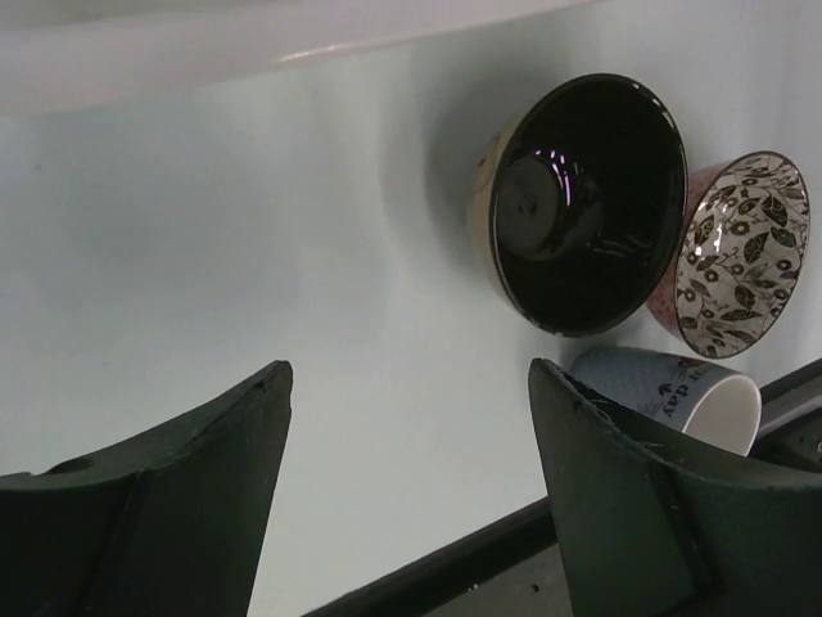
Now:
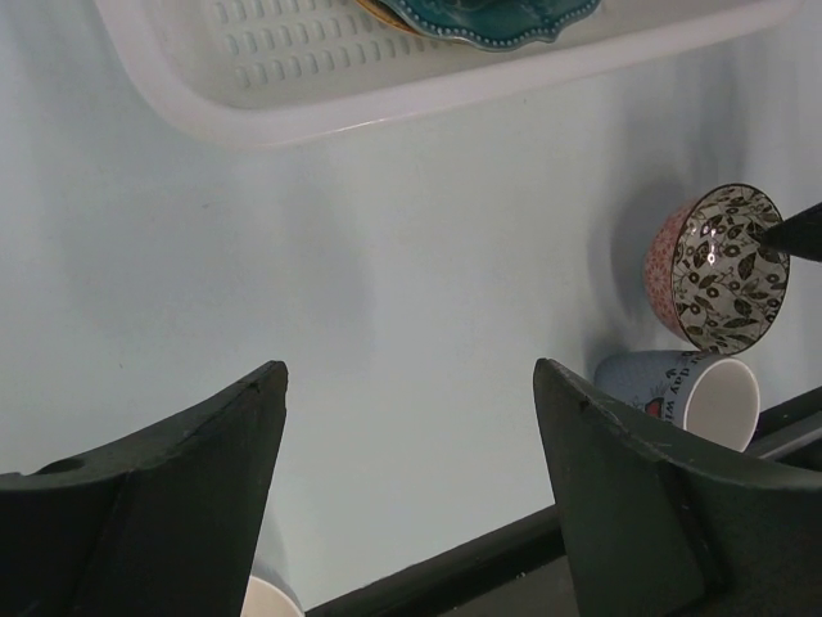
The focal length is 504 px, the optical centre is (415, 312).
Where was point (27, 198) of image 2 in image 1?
out of view
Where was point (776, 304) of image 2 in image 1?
[784, 295]
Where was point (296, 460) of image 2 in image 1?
hidden
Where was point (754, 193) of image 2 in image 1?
[782, 163]
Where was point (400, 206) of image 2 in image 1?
[335, 169]
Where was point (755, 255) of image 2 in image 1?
[767, 235]
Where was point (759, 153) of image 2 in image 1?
[783, 105]
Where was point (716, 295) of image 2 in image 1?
[714, 279]
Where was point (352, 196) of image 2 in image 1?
[267, 155]
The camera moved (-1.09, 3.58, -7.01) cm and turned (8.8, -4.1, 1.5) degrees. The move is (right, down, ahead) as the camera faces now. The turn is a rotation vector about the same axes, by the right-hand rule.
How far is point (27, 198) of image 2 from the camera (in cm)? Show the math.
In image 1: out of view, so can't triangulate
Depth by eye ≈ 22.7 cm
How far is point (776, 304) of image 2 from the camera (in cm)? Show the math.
In image 1: (784, 295)
Lens distortion: small
Without the rotation = (784, 295) rotated by (-8.8, 4.1, -1.5) degrees = (845, 363)
Parallax in x = 845 − 776 = 69 px
Pixels from centre = 845 − 415 = 430 px
Depth = (focal length × move right − pixels from centre × move ahead) ÷ parallax = (504 × (-1.09) − 430 × (-7.01)) ÷ 69 = (-549.36 − (-3014.3)) ÷ 69 = 2464.94 ÷ 69 = 35.7 cm
